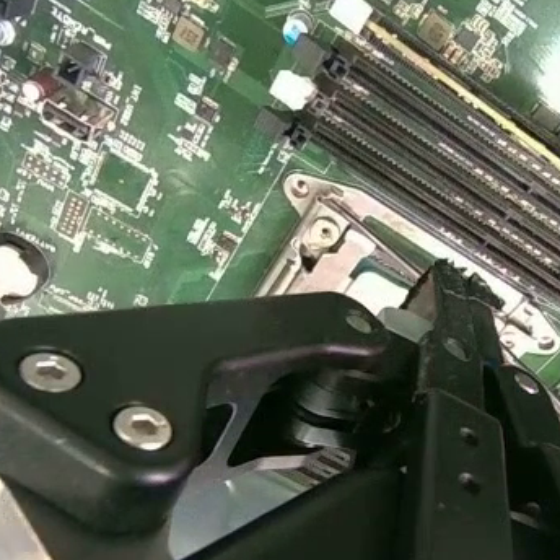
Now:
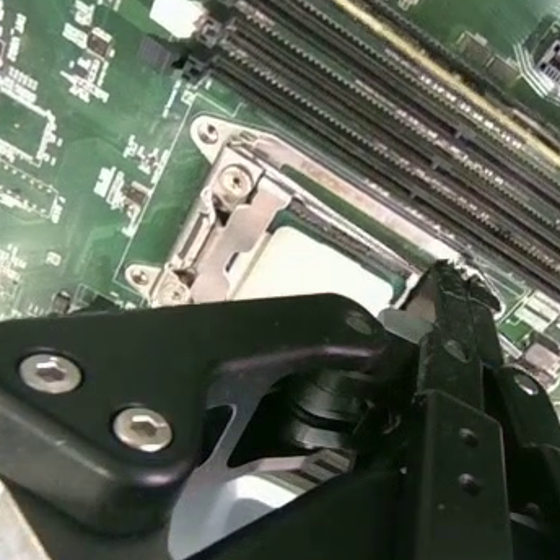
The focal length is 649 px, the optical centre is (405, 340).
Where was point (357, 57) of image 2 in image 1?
[442, 123]
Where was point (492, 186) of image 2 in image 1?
[556, 234]
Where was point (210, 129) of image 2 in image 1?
[301, 184]
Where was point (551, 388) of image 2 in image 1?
out of view
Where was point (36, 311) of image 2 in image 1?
hidden
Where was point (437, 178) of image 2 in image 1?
[507, 227]
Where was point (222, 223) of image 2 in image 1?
[307, 270]
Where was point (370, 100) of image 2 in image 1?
[450, 159]
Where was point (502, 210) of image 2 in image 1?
out of view
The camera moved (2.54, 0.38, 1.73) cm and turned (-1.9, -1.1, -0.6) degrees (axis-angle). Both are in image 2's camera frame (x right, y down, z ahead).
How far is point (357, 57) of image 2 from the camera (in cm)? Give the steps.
Match in image 1: (442, 123)
Lens distortion: small
Without the rotation = (442, 123) rotated by (1.9, 1.1, 0.6) degrees = (457, 99)
Parallax in x = 457 - 357 = 100 px
Pixels from centre = 457 - 405 = 52 px
Depth = (focal length * move right - pixels from centre * move ahead) / parallax = (649 * 2.54 - 52 * 1.73) / 100 = (1648.46 - 89.96) / 100 = 1558.5 / 100 = 15.6 cm
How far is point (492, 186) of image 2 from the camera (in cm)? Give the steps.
Match in image 1: (556, 234)
Lens distortion: small
Without the rotation = (556, 234) rotated by (1.9, 1.1, 0.6) degrees = (571, 213)
Parallax in x = 571 - 492 = 79 px
Pixels from centre = 571 - 405 = 166 px
Depth = (focal length * move right - pixels from centre * move ahead) / parallax = (649 * 2.54 - 166 * 1.73) / 79 = (1648.46 - 287.18) / 79 = 1361.28 / 79 = 17.2 cm
